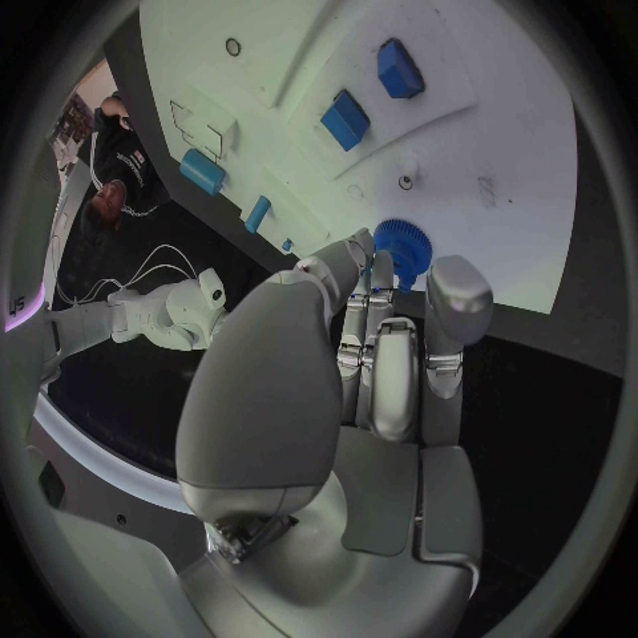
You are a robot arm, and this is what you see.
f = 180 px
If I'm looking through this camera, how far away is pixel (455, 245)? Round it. 13 cm
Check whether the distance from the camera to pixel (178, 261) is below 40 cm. no
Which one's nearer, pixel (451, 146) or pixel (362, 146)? pixel (451, 146)
